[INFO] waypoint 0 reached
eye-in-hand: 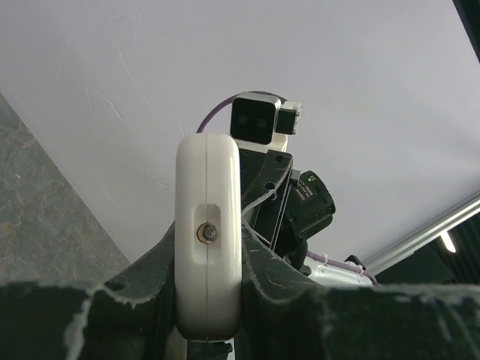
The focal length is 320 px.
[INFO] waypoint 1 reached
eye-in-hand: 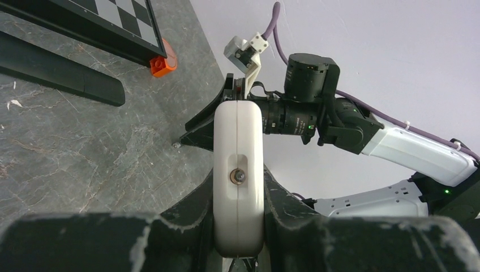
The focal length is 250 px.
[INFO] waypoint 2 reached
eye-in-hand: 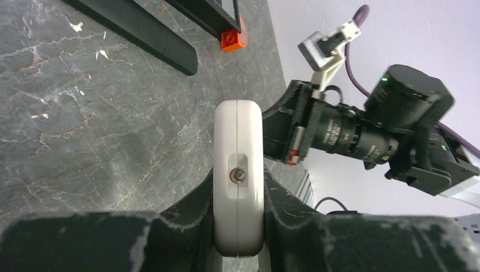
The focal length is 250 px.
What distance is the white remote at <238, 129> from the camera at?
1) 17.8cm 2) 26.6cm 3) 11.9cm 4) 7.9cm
4) 7.9cm

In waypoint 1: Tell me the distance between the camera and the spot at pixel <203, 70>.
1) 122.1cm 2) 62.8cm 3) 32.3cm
2) 62.8cm

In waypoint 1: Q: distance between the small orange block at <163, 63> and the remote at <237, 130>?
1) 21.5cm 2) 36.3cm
2) 36.3cm

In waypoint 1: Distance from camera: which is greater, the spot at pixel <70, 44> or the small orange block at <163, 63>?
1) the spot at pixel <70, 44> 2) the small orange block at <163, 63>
2) the small orange block at <163, 63>

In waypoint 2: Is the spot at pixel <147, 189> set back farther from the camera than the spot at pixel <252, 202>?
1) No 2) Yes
2) Yes

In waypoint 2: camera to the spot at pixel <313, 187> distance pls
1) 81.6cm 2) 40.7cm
1) 81.6cm

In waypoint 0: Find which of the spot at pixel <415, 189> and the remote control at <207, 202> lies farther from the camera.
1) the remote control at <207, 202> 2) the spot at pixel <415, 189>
2) the spot at pixel <415, 189>

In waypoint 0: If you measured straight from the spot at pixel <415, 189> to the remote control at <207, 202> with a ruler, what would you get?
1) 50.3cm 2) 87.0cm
2) 87.0cm

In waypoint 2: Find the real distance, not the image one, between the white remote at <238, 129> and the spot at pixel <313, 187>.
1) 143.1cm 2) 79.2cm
2) 79.2cm

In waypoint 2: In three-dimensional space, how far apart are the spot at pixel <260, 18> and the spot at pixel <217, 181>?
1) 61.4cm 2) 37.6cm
1) 61.4cm

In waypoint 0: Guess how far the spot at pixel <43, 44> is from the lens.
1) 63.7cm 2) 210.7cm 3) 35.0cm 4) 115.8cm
1) 63.7cm

